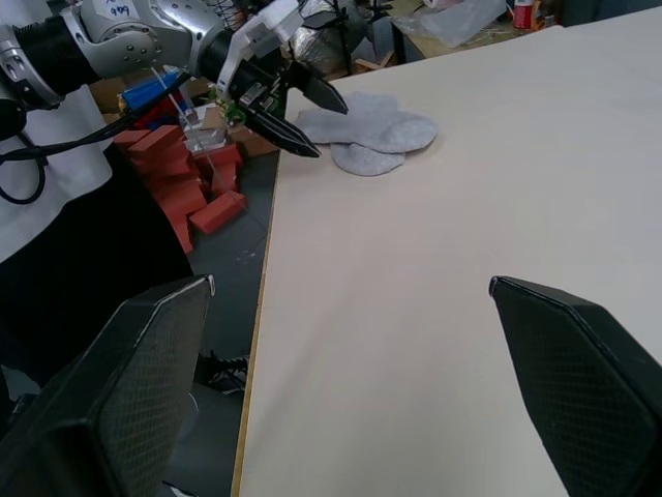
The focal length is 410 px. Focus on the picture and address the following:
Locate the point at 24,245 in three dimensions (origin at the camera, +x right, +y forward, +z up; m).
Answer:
(-0.313, 0.410, 0.000)

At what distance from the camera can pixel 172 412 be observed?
0.076 metres

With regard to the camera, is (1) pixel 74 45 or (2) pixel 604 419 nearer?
(2) pixel 604 419

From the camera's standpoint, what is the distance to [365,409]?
0.693ft

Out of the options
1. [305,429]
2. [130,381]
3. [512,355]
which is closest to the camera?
[130,381]

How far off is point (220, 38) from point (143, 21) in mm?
61

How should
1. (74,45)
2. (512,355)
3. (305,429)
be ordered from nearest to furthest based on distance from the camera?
(512,355)
(305,429)
(74,45)

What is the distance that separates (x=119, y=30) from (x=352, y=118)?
0.251 meters

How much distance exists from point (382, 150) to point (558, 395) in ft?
1.178

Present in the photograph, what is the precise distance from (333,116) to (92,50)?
10.21 inches

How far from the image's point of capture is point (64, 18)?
305mm

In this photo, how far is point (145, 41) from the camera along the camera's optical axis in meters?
0.326

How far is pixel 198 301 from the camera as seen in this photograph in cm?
9.3

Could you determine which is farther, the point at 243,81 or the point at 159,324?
the point at 243,81

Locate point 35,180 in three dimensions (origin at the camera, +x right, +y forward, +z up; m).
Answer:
(-0.285, 0.388, 0.063)

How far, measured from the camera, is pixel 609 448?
2.44 inches

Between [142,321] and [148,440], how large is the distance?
1.9 centimetres

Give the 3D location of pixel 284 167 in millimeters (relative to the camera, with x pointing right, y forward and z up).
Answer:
(-50, 449, 87)

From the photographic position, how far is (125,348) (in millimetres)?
62

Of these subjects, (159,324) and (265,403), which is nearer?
(159,324)

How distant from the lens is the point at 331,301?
0.912ft

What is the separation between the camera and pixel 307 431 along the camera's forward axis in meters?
0.211

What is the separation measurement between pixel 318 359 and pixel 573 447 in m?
0.184
